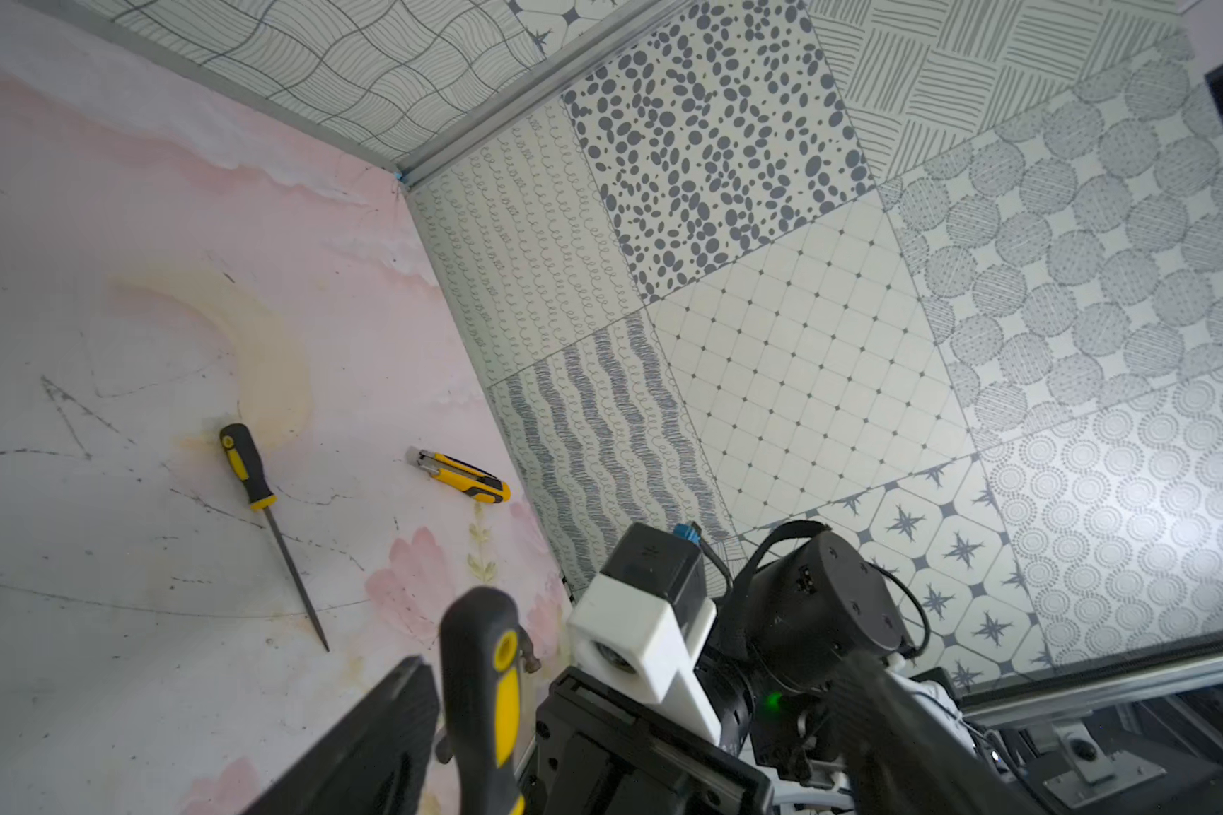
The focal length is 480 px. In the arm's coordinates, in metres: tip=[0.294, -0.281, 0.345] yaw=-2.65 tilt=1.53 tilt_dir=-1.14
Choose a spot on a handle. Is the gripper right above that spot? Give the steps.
Handle: at (484, 705)
Spot straight below the gripper: (489, 737)
Error right in the image ≈ -0.007 m
Error up in the image ≈ 0.002 m
Image right, in the arm's axes = (cos(yaw), sin(yaw)) = (cos(-2.65), sin(-2.65)) = (-0.882, -0.472)
Image up, in the arm's axes = (-sin(yaw), cos(yaw)) = (0.472, -0.882)
Move = error right · image right + error up · image up = -0.007 · (-0.882, -0.472) + 0.002 · (0.472, -0.882) = (0.007, 0.002) m
Goal = tip + move = (0.294, -0.281) + (0.007, 0.002) = (0.301, -0.279) m
Distance to move = √(0.007² + 0.002²) = 0.007 m
Lined up (within 0.02 m)? 0.007 < 0.02, so yes
